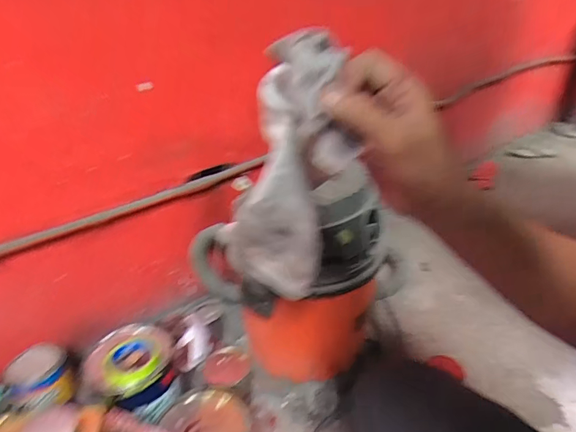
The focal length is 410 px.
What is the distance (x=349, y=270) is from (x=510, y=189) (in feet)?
3.583

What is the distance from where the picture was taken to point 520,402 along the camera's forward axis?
86.7cm

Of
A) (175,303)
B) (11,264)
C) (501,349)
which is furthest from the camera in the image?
(175,303)

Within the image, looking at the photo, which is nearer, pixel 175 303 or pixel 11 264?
pixel 11 264

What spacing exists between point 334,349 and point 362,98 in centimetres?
61.4

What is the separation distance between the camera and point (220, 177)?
37.88 inches

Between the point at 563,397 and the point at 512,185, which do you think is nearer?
the point at 563,397

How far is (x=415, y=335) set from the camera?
3.338 ft

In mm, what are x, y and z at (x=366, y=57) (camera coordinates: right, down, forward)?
(58, -117, 300)

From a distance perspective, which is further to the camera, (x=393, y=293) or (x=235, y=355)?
(x=393, y=293)

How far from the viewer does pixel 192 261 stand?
1.043 m

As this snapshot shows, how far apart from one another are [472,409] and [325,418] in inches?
17.34

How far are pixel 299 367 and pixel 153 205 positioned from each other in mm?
481

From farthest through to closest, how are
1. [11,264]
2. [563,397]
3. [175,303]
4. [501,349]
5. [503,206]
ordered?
[503,206] → [175,303] → [501,349] → [563,397] → [11,264]

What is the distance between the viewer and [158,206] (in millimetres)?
943

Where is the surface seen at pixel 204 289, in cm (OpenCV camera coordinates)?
(-22.4, 19.7, 109.3)

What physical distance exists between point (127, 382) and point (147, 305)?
33.4 cm

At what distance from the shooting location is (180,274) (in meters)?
1.053

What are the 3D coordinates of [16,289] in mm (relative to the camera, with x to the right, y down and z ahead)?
(-540, 145, 807)

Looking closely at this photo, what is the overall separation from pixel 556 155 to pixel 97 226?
164.1 cm

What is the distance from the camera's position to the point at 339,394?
33.60 inches

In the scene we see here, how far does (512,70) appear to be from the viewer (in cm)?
130.4

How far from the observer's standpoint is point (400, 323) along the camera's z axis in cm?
104.4
